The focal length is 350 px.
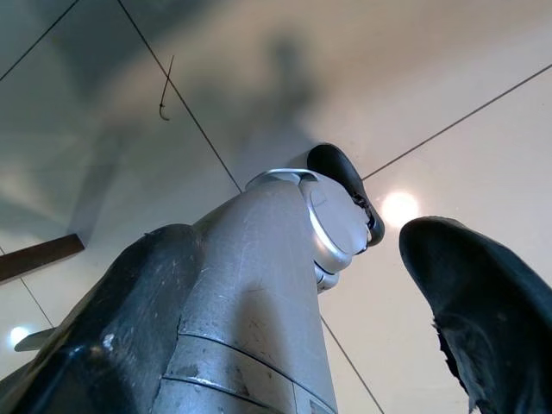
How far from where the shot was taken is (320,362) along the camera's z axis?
14.1cm

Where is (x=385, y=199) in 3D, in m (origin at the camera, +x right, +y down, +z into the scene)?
(0.195, -0.007, 0.612)

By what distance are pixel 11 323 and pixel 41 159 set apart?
16.84 inches

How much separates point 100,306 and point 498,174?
0.651m

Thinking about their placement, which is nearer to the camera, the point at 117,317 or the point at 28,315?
the point at 117,317

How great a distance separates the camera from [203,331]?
105 millimetres

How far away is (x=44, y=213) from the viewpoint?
0.832m

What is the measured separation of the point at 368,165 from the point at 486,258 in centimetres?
55.1

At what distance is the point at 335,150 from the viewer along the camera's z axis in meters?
0.600

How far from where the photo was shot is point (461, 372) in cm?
7.9

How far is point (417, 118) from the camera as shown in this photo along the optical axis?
0.573 meters

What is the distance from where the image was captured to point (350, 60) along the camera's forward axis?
22.41 inches

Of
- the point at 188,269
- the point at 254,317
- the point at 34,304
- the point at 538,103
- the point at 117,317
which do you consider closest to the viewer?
the point at 117,317

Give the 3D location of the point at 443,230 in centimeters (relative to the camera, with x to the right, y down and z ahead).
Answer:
(4.2, 0.7, 8.5)

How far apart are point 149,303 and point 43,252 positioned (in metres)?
0.784

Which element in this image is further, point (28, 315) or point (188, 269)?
point (28, 315)

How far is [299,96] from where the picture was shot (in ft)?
1.953

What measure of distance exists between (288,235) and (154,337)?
11.8cm

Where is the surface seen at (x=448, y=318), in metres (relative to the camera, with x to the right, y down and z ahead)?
(0.041, 0.027, 0.082)

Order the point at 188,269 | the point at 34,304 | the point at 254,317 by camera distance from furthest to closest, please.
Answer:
the point at 34,304 → the point at 254,317 → the point at 188,269

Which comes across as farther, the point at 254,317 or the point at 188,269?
the point at 254,317

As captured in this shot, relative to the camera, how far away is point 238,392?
0.096 metres

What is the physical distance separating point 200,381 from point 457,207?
0.602 meters
